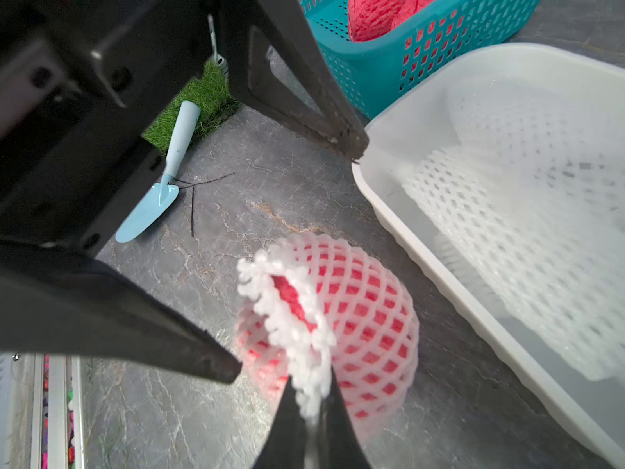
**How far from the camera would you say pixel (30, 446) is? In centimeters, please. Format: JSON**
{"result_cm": 25.5}

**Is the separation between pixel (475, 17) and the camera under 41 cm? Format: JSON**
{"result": true}

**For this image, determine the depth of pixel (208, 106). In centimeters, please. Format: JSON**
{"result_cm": 36.8}

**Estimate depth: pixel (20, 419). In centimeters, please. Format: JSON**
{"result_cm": 27.2}

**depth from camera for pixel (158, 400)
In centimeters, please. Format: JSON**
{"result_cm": 23.2}

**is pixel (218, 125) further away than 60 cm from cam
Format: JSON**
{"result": false}

